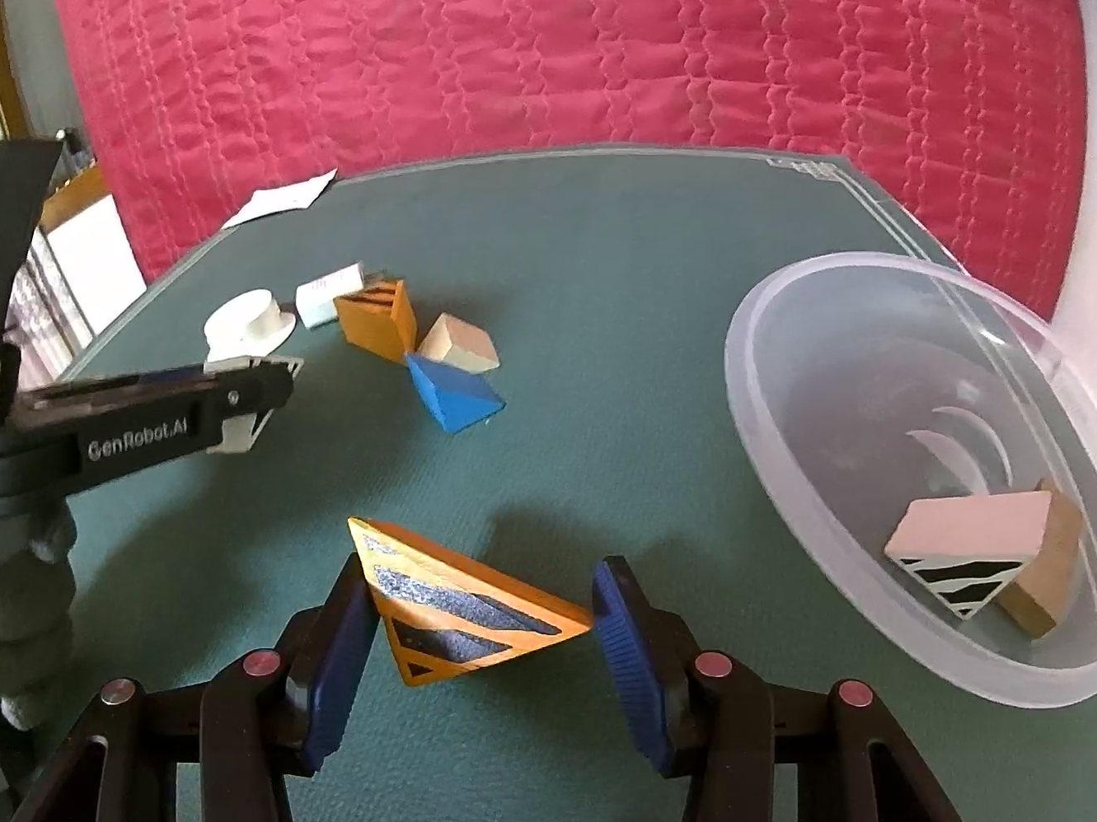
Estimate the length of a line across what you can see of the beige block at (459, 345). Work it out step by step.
Actual span ≈ 3.6 cm
Edges: (428, 332), (499, 362)
Apparent span = √((499 − 428)² + (362 − 332)²) = 77 px
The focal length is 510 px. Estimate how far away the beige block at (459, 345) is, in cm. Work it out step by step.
Depth = focal length × actual span / apparent span = 510 × 3.6 / 77 = 23.8 cm
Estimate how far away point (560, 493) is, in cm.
17.5
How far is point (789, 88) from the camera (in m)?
0.406
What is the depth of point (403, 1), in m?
0.445
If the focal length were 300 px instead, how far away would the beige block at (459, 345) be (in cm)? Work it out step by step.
Depth = focal length × actual span / apparent span = 300 × 3.6 / 77 = 14.0 cm
